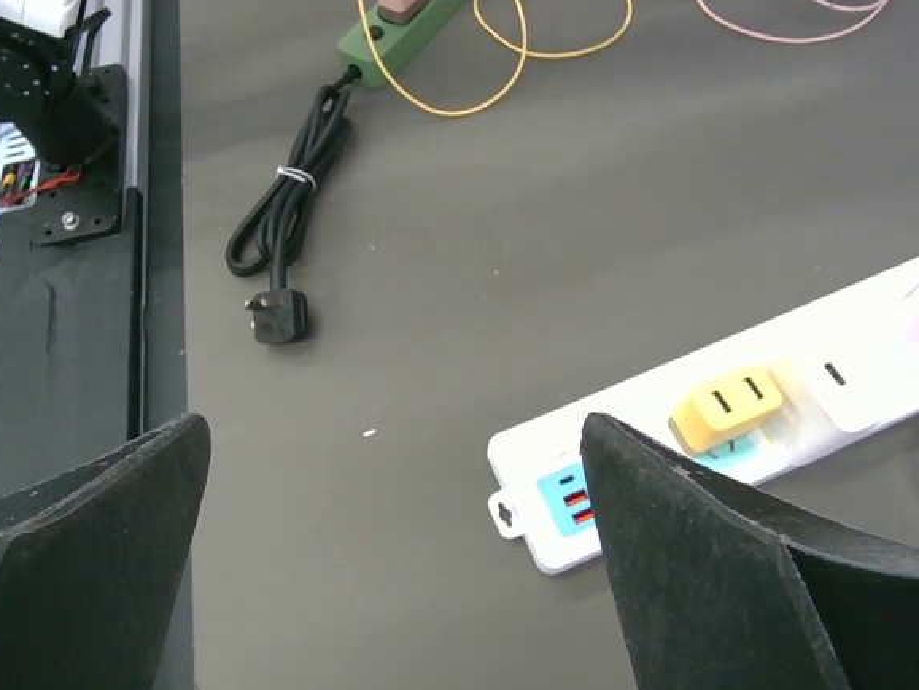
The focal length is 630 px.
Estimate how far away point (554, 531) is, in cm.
32.7
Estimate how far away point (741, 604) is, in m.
0.081
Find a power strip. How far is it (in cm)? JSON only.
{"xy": [840, 356], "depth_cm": 29.6}
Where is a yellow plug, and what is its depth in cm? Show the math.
Location: (733, 404)
Edges: (674, 431), (777, 384)
Apparent size = sqrt((777 - 674)^2 + (431 - 384)^2) = 113 px
True size ≈ 5.4 cm
Depth = focal length * true size / apparent size = 630 * 5.4 / 113 = 30.1 cm
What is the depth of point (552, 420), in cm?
35.5
